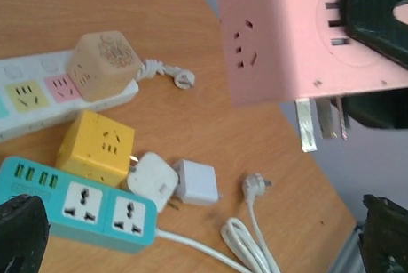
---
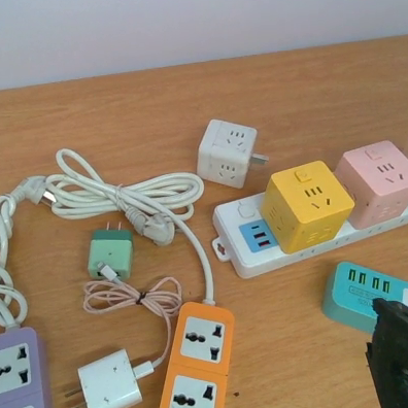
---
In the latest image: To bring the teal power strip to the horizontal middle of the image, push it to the left.
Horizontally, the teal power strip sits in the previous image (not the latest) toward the left.
